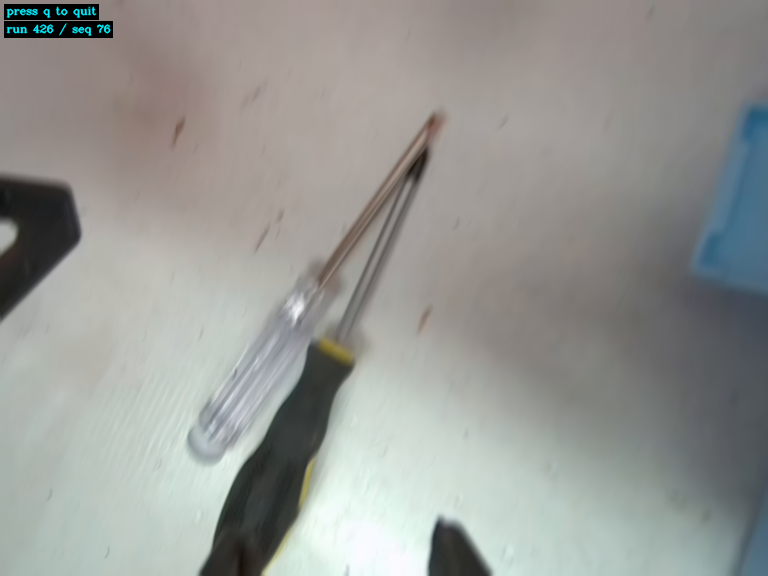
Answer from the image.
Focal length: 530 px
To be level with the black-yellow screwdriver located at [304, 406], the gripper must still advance eight centimetres.
